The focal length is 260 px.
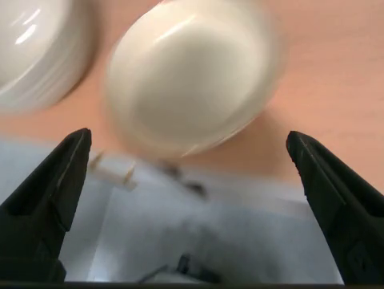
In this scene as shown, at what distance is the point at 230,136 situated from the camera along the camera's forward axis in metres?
0.21

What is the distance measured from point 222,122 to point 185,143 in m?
0.04

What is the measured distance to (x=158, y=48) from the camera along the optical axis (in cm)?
25.7

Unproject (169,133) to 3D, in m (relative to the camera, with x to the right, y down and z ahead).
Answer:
(-0.021, -0.010, 0.238)

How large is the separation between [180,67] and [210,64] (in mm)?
29

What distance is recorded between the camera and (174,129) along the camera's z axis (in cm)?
23.8

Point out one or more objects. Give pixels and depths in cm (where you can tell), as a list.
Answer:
- shallower bowl [189,80]: 24.9 cm
- deeper ribbed bowl [1,52]

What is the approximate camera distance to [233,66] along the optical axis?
0.24 meters

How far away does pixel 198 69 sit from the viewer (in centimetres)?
24.7

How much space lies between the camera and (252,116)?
216 millimetres

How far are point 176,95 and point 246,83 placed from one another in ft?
0.21

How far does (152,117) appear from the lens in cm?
24.5

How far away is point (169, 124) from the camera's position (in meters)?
0.24

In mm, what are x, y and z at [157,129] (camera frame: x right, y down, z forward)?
(-32, -14, 241)

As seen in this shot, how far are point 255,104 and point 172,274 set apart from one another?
85.8 centimetres
